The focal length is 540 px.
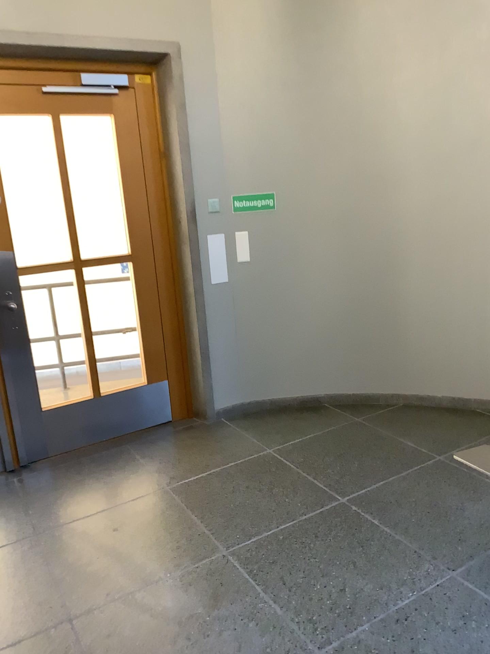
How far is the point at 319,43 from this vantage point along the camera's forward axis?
348 centimetres

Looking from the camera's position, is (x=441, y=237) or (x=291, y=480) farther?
(x=441, y=237)

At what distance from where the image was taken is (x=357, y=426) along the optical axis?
11.8 ft

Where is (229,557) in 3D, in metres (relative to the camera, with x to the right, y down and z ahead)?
(-0.06, 1.04, 2.39)

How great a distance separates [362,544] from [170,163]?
245cm

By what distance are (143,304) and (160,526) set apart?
5.02 ft

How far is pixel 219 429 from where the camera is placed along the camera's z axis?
3752mm

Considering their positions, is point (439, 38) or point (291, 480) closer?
point (291, 480)

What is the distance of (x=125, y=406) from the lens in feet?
12.1

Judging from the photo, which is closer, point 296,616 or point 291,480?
point 296,616

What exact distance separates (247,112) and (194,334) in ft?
4.98

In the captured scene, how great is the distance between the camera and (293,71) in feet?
11.5

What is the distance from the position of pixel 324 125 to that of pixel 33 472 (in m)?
2.86

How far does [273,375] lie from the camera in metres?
3.97

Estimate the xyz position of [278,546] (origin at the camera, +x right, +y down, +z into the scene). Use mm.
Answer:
(154, 1015, 2432)

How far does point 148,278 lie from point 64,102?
3.86 feet

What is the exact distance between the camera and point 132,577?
2314 mm

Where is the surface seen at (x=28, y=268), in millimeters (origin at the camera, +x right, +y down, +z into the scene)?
(-1296, -309, 3262)

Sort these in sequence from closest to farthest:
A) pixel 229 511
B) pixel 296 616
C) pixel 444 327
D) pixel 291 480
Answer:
1. pixel 296 616
2. pixel 229 511
3. pixel 291 480
4. pixel 444 327

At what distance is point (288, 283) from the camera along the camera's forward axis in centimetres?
383

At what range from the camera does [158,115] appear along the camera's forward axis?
3398 mm

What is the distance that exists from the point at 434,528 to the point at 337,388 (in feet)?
5.24

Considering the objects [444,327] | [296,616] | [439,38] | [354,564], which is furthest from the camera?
[444,327]
